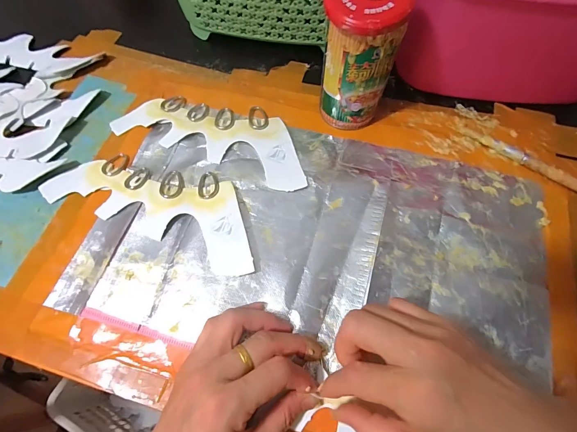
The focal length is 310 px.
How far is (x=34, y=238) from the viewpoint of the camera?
11.07 inches

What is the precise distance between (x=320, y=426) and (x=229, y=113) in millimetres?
302

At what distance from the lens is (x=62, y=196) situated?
294mm

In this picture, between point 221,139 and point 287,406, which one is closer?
point 287,406

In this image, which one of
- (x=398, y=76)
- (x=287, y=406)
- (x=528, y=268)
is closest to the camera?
(x=287, y=406)

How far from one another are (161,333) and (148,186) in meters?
0.136

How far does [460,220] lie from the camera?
28.4 centimetres

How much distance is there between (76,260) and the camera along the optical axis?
0.888ft

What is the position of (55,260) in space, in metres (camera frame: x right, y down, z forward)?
(-0.206, 0.039, 0.272)

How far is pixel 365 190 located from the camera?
30.0 cm

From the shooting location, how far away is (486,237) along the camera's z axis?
27.5cm

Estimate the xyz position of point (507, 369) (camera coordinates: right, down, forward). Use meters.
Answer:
(0.169, 0.118, 0.237)

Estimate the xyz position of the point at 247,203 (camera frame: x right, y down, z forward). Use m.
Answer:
(-0.039, -0.011, 0.292)

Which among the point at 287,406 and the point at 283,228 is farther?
the point at 283,228

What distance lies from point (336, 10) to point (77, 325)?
320 mm

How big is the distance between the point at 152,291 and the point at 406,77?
0.346 m

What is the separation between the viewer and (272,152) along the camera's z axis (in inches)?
12.28

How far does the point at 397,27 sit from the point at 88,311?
330 millimetres

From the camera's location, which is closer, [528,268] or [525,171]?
[528,268]

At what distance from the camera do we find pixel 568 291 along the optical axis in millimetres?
261

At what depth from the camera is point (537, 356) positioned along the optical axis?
9.43 inches

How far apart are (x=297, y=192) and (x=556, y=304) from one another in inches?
9.35

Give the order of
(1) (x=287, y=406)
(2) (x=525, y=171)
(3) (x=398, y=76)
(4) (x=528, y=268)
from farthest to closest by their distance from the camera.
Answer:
(3) (x=398, y=76) → (2) (x=525, y=171) → (4) (x=528, y=268) → (1) (x=287, y=406)
